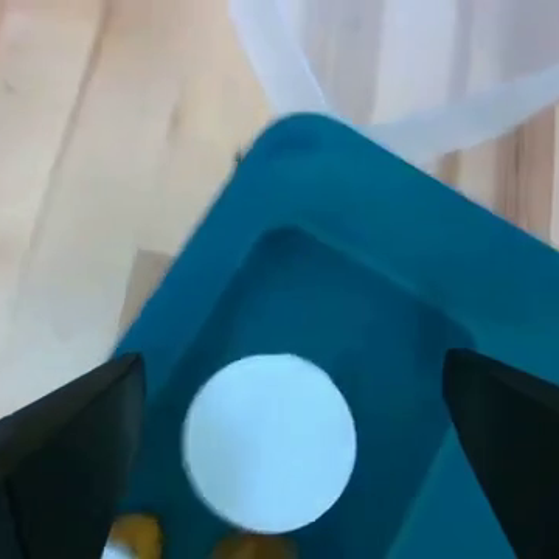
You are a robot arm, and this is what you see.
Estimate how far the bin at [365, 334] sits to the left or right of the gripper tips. Just about 40 millimeters to the right.
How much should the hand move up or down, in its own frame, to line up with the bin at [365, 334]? The gripper should go 36 millimeters down.
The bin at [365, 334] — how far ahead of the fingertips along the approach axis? About 93 millimeters along the axis.
